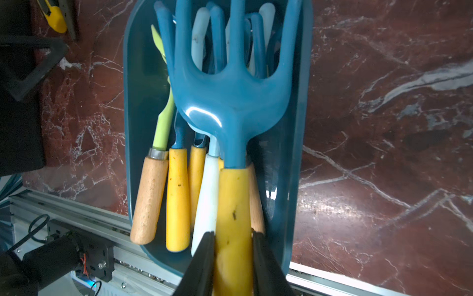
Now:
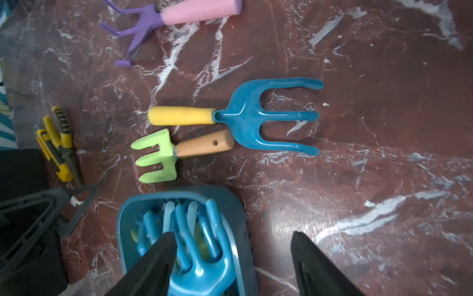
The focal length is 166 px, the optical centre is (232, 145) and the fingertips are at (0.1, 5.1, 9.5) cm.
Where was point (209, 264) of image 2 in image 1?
[251, 77]
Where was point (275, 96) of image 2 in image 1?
out of view
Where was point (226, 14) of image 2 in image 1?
out of view
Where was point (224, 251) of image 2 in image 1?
[282, 61]
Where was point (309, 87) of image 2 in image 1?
out of view
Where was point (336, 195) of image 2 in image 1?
[435, 35]
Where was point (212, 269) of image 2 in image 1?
[256, 85]
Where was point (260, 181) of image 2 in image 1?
[326, 21]
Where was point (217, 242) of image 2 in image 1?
[267, 55]
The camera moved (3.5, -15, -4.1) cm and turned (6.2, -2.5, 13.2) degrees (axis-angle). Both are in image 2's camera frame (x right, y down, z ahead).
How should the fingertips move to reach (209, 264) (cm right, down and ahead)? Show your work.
In image 1: (251, 77)
Lens distortion: small
Without the rotation = (251, 77) rotated by (-6.2, 2.5, -13.2) degrees = (244, 94)
Shift in y = 94 - 264 = -170 px
Pixels from centre = 94 - 145 = -51 px
Depth = (focal length * move down - pixels from centre * move ahead) / shift = (166 * (-15) - (-51) * (-4.1)) / (-170) = (-2490 - 209.1) / (-170) = -2699.1 / (-170) = 15.9 cm
Right of the camera ~ -2.2 cm
Down from the camera ~ 10.6 cm
From the fingertips = (right, down, depth) - fingertips = (-2.2, 10.6, 15.9) - (0.1, 5.1, 9.5) = (-2.3, 5.5, 6.4) cm
Is that point where the fingertips would close? no
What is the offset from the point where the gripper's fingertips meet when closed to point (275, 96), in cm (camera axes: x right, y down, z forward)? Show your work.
In image 1: out of view, so can't triangulate
Estimated depth ~ 18.9 cm
Right of the camera ~ 4.9 cm
Down from the camera ~ -5.2 cm
From the fingertips = (right, down, depth) - fingertips = (4.9, -5.2, 18.9) - (0.1, 5.1, 9.5) = (4.8, -10.3, 9.4) cm
Is that point where the fingertips would close? no
